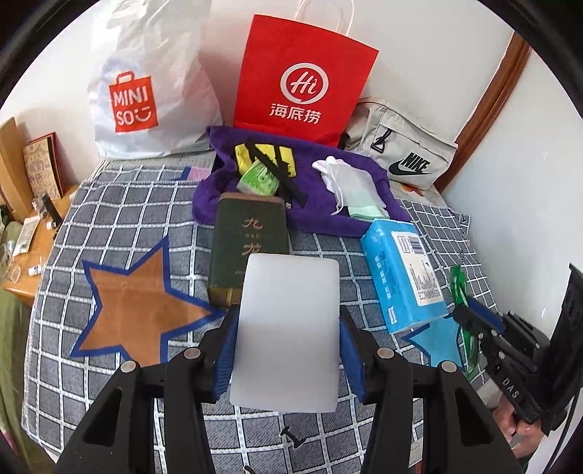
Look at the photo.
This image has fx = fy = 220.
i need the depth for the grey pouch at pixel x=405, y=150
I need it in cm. Approx. 42.8 centimeters
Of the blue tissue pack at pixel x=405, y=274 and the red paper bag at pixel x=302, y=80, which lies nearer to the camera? The blue tissue pack
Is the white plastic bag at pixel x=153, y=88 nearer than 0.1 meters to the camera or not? No
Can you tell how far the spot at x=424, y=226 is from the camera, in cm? Approx. 44.3 centimeters
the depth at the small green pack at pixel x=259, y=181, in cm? Approx. 30.4 centimeters
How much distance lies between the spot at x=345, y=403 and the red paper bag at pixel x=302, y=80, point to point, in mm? Approx. 484 millimeters
